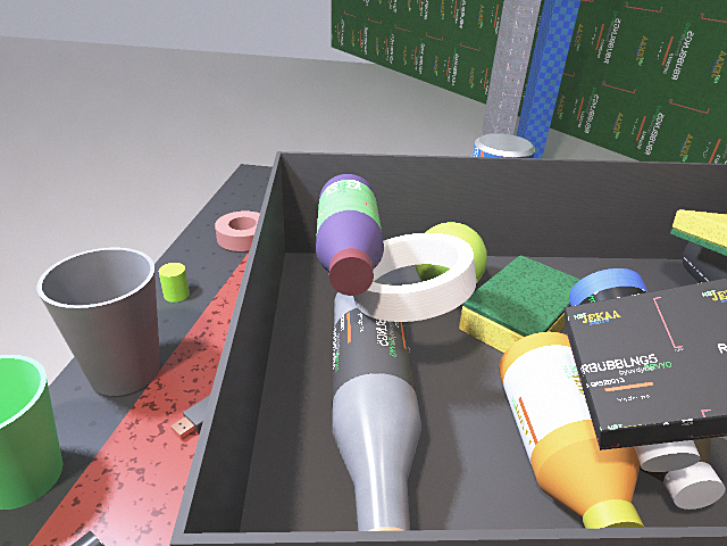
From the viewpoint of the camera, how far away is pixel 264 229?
0.409 meters

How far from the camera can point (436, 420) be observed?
0.397m

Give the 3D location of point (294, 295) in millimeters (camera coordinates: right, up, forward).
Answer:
(-69, -22, 522)

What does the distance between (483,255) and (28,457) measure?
1.280ft

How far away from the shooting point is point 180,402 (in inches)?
15.96

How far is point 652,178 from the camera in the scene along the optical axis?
21.78 inches

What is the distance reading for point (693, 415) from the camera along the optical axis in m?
0.253

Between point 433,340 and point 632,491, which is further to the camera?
point 433,340

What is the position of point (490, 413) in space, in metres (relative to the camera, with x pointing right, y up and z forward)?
(0.098, -0.109, 0.405)

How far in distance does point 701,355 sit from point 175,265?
0.435m

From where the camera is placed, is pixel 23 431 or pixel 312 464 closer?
pixel 23 431

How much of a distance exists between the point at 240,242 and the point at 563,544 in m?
0.460

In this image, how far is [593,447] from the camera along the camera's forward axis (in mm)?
308

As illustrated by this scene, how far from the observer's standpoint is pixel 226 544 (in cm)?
19.5

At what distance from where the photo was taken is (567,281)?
0.503 m

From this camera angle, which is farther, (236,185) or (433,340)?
(236,185)

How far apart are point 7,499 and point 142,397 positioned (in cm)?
10.6
